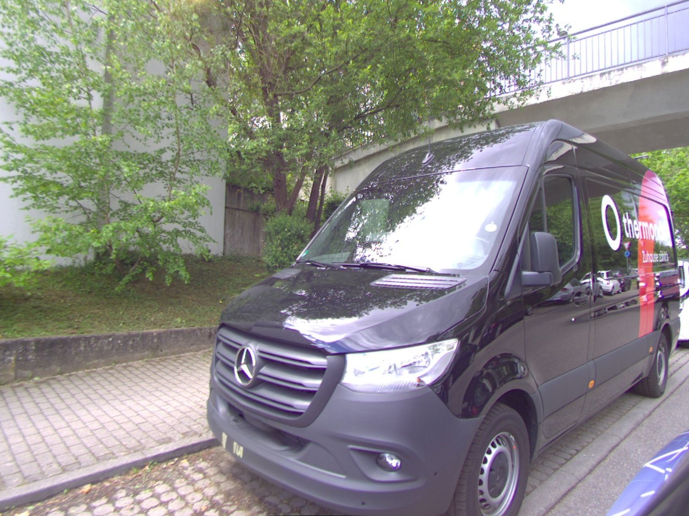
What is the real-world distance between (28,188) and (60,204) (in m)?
0.65

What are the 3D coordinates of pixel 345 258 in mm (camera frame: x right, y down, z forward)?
(3, 5, 2972)

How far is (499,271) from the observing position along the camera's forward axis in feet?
7.83

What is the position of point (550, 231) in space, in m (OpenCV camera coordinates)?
(1.32, -0.16, 2.85)

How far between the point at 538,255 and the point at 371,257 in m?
1.00

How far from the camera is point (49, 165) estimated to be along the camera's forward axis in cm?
646

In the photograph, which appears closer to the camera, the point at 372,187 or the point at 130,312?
the point at 372,187

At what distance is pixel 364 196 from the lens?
3.99m

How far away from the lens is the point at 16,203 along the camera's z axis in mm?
6797

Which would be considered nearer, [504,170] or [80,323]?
[504,170]

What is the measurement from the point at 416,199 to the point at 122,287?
5.12 meters

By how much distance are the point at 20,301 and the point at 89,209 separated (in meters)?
1.58

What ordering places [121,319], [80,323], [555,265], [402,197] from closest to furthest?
[555,265] < [402,197] < [80,323] < [121,319]

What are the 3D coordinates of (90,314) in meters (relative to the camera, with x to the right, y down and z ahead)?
(-3.47, 0.75, 5.63)

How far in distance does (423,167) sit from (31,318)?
5040 mm

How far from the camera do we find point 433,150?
11.5 ft

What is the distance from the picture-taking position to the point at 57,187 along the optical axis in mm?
6124

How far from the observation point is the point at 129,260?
26.2ft

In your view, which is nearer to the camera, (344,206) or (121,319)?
(344,206)

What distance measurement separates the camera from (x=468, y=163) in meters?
3.16

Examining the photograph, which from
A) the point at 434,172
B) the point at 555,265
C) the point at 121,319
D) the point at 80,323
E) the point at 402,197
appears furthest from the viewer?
the point at 121,319

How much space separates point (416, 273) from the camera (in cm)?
243

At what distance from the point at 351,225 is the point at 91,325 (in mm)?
3768
